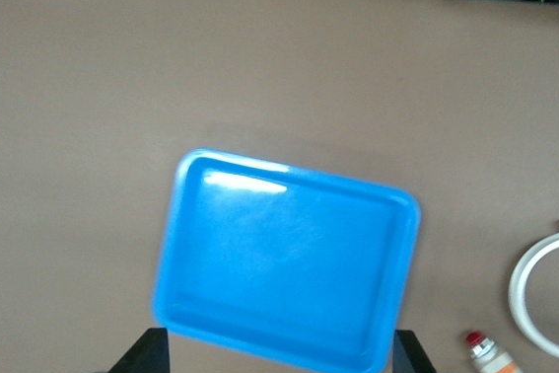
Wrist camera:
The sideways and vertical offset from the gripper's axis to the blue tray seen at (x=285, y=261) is 18 mm to the left and 50 mm down.
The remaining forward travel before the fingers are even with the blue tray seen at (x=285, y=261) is 379 mm.
